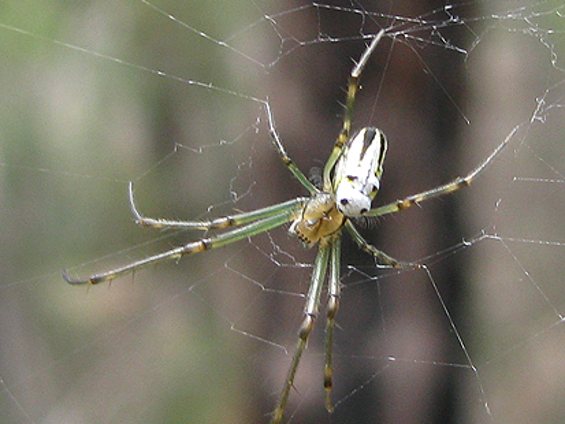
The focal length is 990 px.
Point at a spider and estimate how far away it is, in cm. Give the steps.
Location: (309, 226)
Endpoints: (71, 283), (506, 140)
Apparent span = sqrt((506 - 71)**2 + (283 - 140)**2) = 458 px
Actual span ~ 4.0 cm
Distance = focal length * actual span / apparent span = 990 * 4.0 / 458 = 8.6 cm
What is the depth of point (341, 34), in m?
0.077
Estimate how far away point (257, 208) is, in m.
0.087
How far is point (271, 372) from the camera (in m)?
0.082
